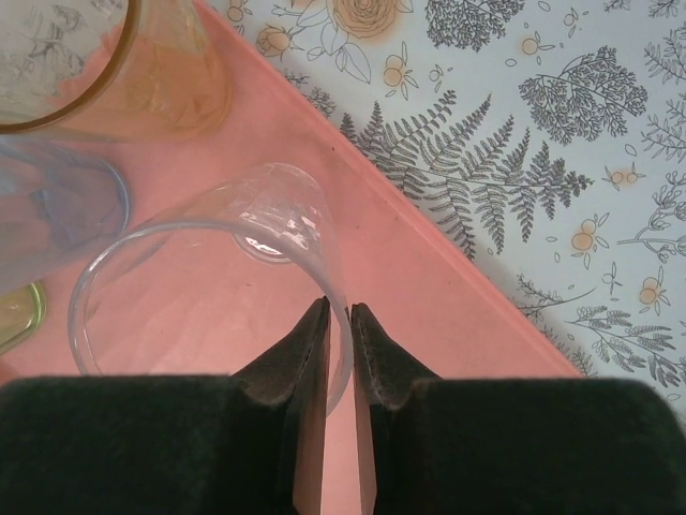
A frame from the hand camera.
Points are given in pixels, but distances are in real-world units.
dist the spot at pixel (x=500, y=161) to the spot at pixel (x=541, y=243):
2.3 inches
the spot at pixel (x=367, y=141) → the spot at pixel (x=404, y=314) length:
4.4 inches
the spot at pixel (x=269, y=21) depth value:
9.6 inches
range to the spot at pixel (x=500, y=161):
10.1 inches
